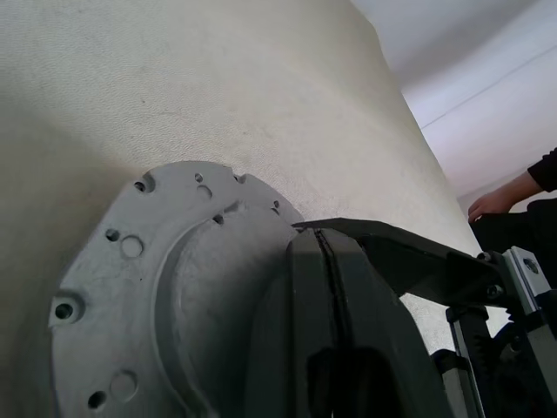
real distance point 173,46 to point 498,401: 8.0 inches
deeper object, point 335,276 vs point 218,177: point 218,177
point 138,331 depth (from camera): 2.9 inches
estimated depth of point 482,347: 4.7 inches
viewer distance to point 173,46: 6.9 inches
